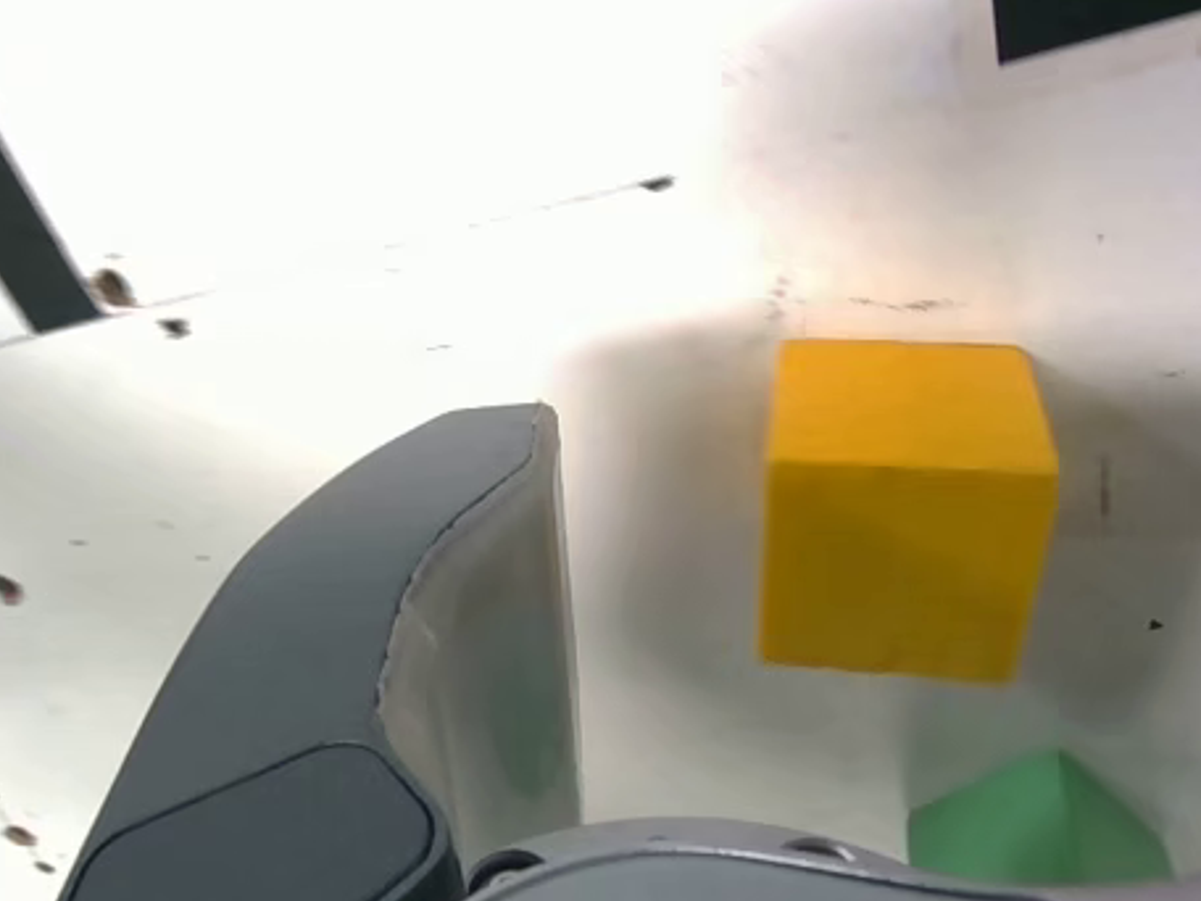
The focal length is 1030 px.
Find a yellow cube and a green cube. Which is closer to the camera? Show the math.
Yellow cube: pixel (907, 509), depth ~ 14.3 cm
Green cube: pixel (1041, 825), depth ~ 20.9 cm
Comparison: 14.3 < 20.9
Closer to the camera: yellow cube
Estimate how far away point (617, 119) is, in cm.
16.4
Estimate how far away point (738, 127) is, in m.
0.16
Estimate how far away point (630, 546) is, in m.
0.21
